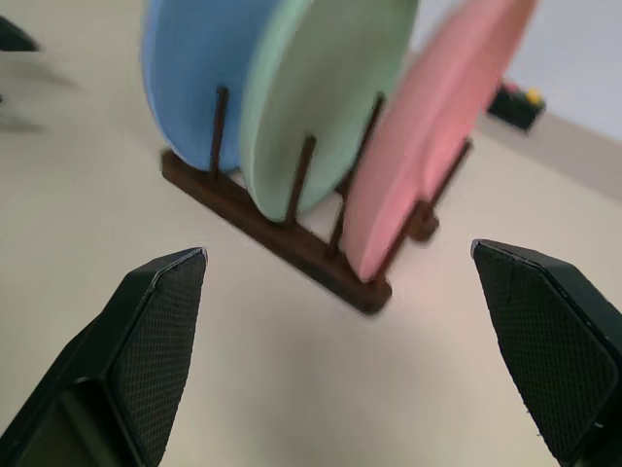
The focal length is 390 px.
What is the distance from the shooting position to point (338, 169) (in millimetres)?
322

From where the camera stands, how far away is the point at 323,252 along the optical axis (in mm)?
271

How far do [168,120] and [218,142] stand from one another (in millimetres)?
41

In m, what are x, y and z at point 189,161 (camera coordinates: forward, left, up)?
(0.278, 0.085, 0.051)

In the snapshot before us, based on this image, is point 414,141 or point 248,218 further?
point 248,218

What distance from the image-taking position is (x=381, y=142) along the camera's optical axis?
157mm

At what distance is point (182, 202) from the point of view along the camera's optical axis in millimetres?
297

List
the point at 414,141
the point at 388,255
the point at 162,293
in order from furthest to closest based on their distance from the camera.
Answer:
the point at 388,255 > the point at 414,141 > the point at 162,293

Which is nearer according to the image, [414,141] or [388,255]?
[414,141]

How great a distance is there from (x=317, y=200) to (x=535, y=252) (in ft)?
0.784

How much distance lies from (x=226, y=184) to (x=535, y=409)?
25.7 centimetres

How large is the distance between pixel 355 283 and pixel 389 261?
2.8 cm

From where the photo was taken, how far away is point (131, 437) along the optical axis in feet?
0.202

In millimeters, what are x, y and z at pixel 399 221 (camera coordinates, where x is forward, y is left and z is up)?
(211, -51, 6)

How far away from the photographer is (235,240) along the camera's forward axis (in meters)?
0.282

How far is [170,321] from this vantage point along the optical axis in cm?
7.7

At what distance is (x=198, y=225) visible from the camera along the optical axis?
0.284 m

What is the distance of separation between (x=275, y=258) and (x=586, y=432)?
0.743 ft

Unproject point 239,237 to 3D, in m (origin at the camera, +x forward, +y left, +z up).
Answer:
(0.284, 0.049, -0.004)

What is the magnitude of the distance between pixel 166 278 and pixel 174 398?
25 mm

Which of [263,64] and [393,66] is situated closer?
[263,64]

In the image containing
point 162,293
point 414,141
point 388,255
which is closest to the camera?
point 162,293

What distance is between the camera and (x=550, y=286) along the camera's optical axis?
0.232ft
